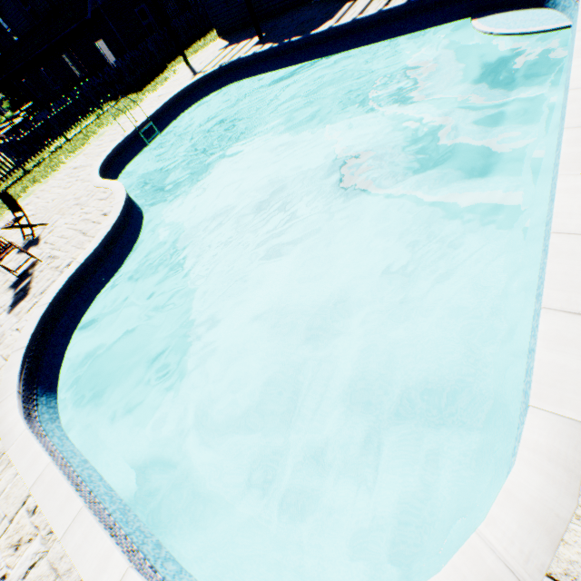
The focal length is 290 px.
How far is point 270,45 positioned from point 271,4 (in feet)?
17.1

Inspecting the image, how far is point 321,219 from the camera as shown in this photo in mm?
7953

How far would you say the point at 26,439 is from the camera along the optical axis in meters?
3.58

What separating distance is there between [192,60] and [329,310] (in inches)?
653

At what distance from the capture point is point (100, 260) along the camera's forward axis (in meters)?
6.25

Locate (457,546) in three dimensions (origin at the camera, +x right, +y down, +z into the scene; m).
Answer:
(1.42, 2.18, 2.48)

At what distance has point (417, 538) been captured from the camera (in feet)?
12.1

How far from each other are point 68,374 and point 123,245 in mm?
2936

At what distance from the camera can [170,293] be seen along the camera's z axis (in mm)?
7914

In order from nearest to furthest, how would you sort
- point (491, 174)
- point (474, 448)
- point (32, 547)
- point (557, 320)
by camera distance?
point (557, 320) < point (32, 547) < point (474, 448) < point (491, 174)

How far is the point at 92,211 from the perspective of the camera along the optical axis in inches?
297

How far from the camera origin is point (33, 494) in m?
3.09

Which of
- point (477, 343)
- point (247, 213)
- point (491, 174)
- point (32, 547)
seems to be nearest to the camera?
point (32, 547)

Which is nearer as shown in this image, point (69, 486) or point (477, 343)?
point (69, 486)

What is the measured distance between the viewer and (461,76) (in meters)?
7.27

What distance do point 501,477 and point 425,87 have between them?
8801mm

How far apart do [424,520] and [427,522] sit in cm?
3

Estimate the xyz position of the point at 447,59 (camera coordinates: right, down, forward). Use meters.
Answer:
(4.19, -6.18, 7.77)

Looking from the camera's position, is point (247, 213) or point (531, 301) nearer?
point (531, 301)

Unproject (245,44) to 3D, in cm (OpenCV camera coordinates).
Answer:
(-196, -1073, 1265)

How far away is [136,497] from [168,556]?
1104 millimetres

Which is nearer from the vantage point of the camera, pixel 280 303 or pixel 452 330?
pixel 452 330

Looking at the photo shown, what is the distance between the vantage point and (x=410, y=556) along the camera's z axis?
362 centimetres
